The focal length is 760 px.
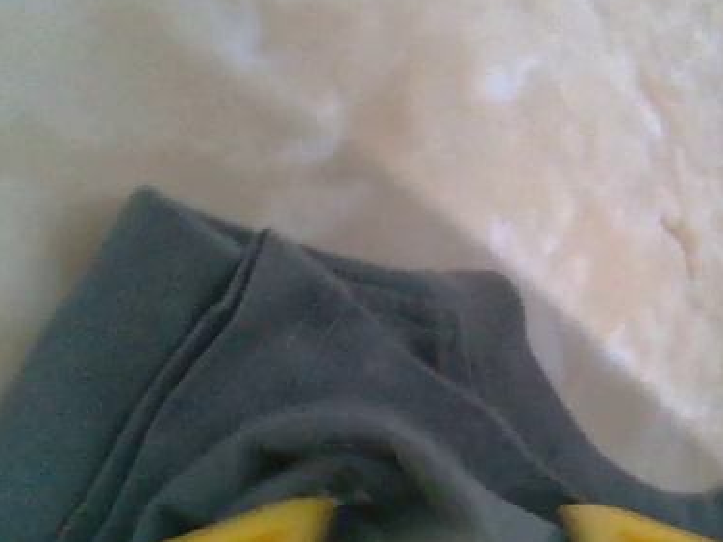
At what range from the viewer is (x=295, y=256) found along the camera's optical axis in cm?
14.9

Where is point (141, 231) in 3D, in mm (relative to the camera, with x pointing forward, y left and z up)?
(136, 38, 7)

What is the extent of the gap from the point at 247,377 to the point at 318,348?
0.051 feet

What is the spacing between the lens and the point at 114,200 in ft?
0.447

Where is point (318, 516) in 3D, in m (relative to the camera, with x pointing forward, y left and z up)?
(0.090, 0.005, -0.029)

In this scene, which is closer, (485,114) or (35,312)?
(35,312)

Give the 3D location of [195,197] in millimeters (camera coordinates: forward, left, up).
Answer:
(145, 31, 14)

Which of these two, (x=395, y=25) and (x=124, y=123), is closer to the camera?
(x=124, y=123)

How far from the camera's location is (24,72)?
5.04 inches

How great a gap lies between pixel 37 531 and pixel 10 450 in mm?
13

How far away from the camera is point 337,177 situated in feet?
0.537

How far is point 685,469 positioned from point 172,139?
0.200 m

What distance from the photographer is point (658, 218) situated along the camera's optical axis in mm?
238

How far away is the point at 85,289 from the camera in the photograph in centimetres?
13.1

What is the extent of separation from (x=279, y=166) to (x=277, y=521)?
0.283ft

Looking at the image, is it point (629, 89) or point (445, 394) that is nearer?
point (445, 394)

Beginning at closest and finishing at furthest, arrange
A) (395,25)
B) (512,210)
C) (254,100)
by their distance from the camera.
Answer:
1. (254,100)
2. (395,25)
3. (512,210)

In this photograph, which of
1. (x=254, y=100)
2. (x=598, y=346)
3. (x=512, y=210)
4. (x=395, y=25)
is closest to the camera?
(x=254, y=100)

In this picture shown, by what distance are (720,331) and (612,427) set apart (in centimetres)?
7.1

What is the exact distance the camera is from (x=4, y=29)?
0.415 ft

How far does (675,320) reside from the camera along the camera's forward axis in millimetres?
243

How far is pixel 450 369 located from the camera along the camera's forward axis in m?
0.168

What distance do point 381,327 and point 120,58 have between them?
0.230ft
